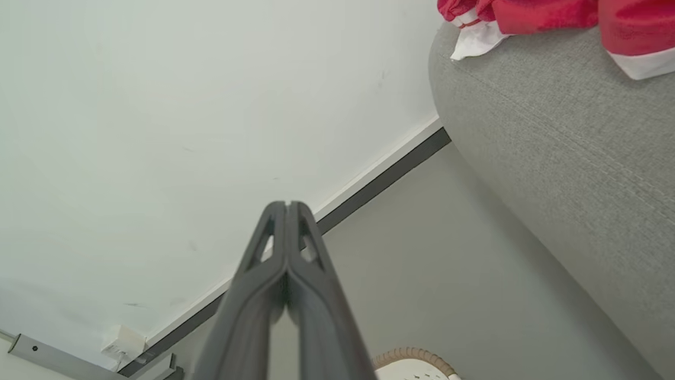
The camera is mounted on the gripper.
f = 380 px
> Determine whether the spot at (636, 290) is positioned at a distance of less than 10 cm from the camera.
no
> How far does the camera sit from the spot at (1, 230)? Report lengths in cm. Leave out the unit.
75
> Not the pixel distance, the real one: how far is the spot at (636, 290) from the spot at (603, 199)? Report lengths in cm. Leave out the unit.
6
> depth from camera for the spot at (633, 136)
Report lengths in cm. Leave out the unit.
22
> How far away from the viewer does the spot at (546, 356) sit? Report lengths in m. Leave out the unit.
0.49
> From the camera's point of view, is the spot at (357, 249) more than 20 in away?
yes
